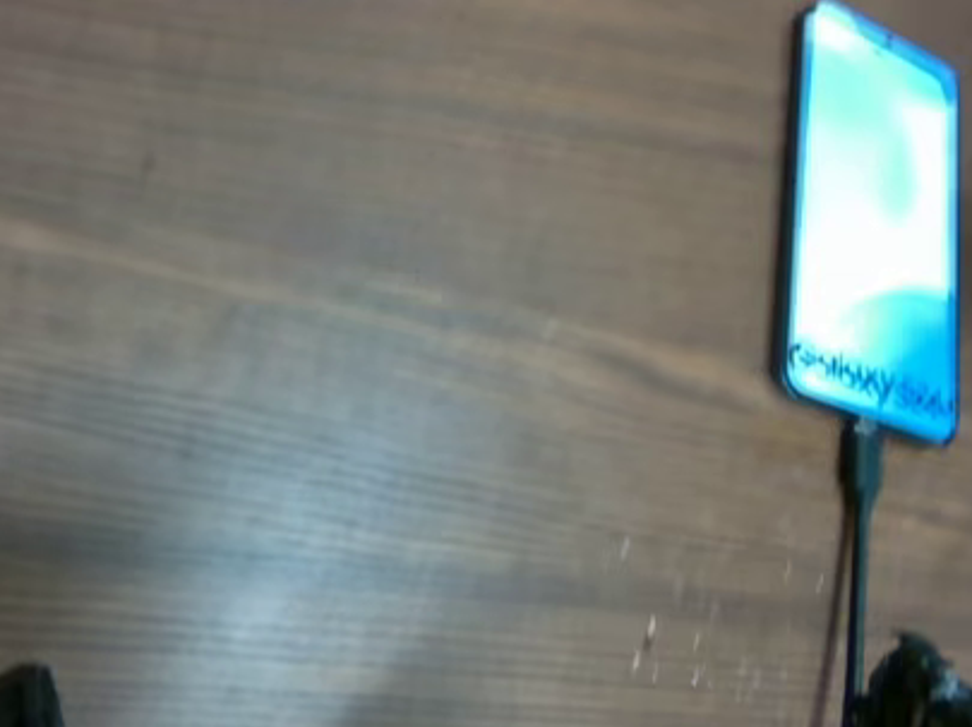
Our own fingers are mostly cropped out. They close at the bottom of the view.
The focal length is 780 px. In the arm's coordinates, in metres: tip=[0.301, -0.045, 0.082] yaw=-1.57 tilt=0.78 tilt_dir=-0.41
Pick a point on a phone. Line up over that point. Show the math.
Phone: pixel (865, 361)
Going straight down, the gripper lands at: (288, 668)
Offset right in the image ≈ 0.183 m
Offset up in the image ≈ 0.098 m
Image right, in the arm's axes = (cos(yaw), sin(yaw)) = (cos(-1.57), sin(-1.57)) = (0.001, -1.000)
Image up, in the arm's axes = (-sin(yaw), cos(yaw)) = (1.000, 0.001)
Move = offset right * image right + offset up * image up = 0.183 * (0.001, -1.000) + 0.098 * (1.000, 0.001) = (0.098, -0.183) m
Target = tip + move = (0.301, -0.045) + (0.098, -0.183) = (0.399, -0.228) m
Distance to move = sqrt(0.098^2 + (-0.183)^2) = 0.208 m
Lined up before the move (within 0.02 m)? 0.208 >= 0.02, so no
